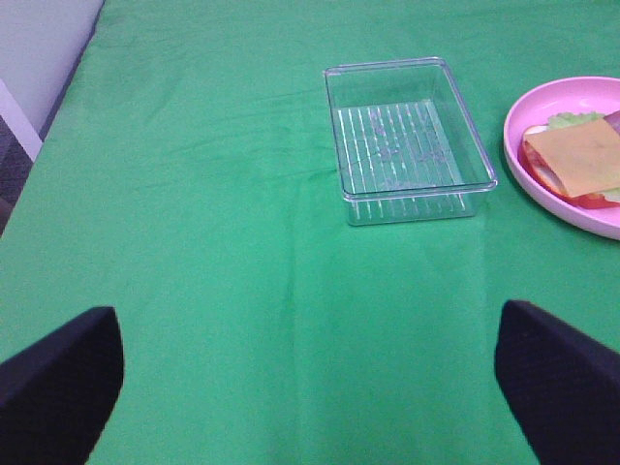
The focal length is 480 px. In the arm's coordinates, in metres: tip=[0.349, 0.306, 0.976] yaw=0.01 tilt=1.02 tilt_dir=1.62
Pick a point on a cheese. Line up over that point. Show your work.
Cheese: pixel (582, 152)
Where the gripper would land: below the image
Error right in the image ≈ 0.248 m
Error up in the image ≈ 0.268 m
Image right, in the arm's axes = (cos(yaw), sin(yaw)) = (cos(0.01), sin(0.01)) = (1.000, 0.010)
Image up, in the arm's axes = (-sin(yaw), cos(yaw)) = (-0.010, 1.000)
Move = error right × image right + error up × image up = 0.248 × (1.000, 0.010) + 0.268 × (-0.010, 1.000) = (0.245, 0.270) m
New position = tip + move = (0.349, 0.306) + (0.245, 0.270) = (0.594, 0.576) m
Distance to move = √(0.245² + 0.270²) = 0.365 m
Lined up before the move (within 0.02 m)? 0.365 ≥ 0.02, so no
